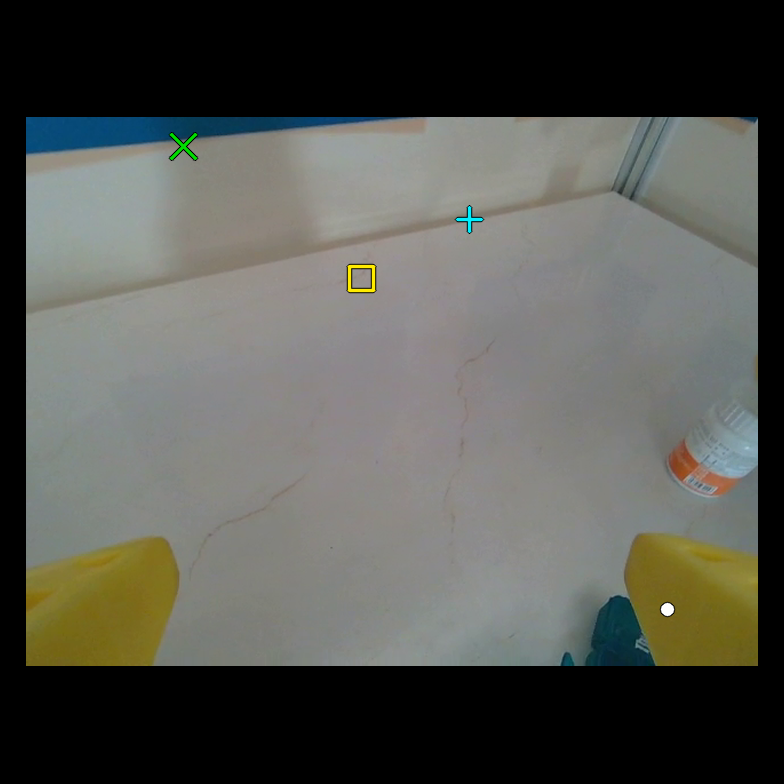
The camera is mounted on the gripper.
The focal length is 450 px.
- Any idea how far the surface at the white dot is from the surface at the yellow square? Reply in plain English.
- The distance is about 44.9 cm.
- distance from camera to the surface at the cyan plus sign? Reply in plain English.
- It's about 61.6 cm away.
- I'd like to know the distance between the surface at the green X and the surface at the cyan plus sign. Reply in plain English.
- Approximately 36.4 cm.
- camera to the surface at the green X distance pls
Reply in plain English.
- It's about 40.3 cm away.
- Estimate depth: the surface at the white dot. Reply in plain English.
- The depth is 8.1 cm.
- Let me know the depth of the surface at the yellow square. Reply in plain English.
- That's 49.1 cm.
